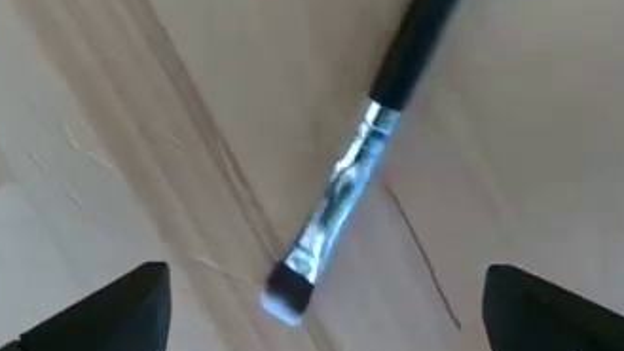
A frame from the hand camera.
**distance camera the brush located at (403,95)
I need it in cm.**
about 11.7 cm

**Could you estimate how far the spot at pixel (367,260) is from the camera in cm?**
about 13.4 cm

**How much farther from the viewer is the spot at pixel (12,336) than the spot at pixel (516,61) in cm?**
about 2.9 cm

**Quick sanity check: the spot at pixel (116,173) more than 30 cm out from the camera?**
no

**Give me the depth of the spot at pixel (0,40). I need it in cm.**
about 12.3 cm

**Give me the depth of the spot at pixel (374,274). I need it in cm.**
about 13.5 cm

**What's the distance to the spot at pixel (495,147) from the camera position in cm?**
about 12.4 cm

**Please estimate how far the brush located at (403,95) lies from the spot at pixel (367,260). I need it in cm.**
about 3.8 cm

